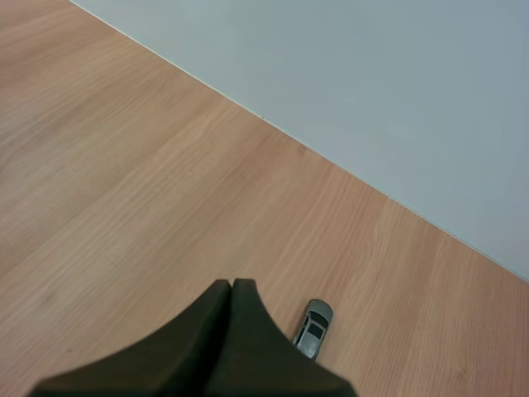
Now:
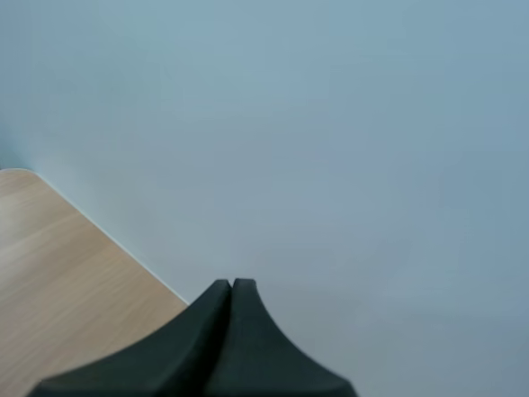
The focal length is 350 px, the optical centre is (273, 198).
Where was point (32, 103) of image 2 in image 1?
out of view
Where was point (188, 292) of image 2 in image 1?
[207, 59]
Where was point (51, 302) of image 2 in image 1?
[80, 70]
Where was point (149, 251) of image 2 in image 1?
[167, 21]
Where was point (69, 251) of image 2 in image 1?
[86, 36]
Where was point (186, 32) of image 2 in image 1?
out of view
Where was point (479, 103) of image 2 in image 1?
out of view
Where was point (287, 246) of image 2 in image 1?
out of view
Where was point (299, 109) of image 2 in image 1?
out of view
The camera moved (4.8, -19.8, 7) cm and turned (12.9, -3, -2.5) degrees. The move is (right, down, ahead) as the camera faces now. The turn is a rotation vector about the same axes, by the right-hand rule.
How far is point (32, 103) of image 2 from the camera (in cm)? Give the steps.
Match in image 1: out of view, so can't triangulate
Depth by eye ≈ 41.1 cm
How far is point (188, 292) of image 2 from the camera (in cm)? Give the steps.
Match in image 1: (207, 59)
Lens distortion: small
Corrected for the turn = (207, 59) rotated by (-12.9, 3, 2.5) degrees = (233, 143)
Parallax in y = 143 − 292 = -149 px
Pixels from centre = 143 − 198 = -55 px
Depth = (focal length × move down − pixels from centre × move ahead) / parallax = (350 × (-19.8) − (-55) × 7) / (-149) = (-6930 − (-385)) / (-149) = -6545 / (-149) = 43.9 cm
